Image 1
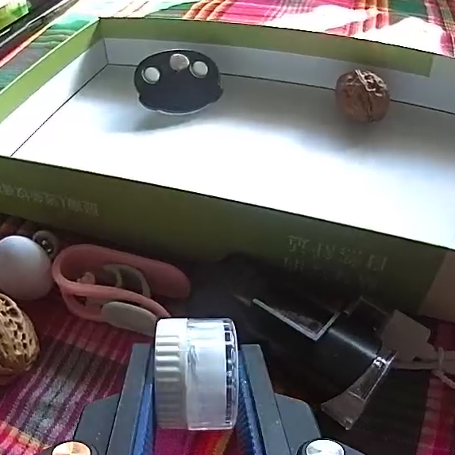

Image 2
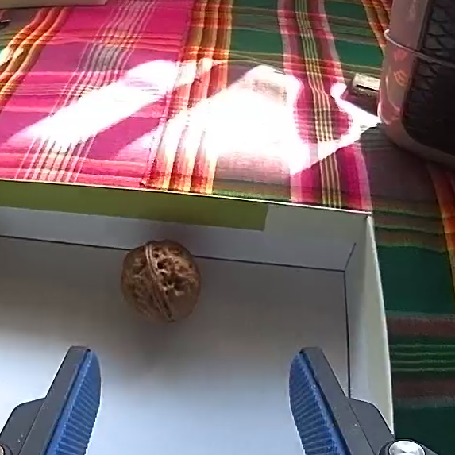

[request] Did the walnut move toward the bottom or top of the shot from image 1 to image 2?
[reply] bottom
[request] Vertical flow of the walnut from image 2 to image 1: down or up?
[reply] up
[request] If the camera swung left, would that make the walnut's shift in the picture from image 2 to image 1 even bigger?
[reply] yes
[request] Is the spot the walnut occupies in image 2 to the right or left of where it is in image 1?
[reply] left
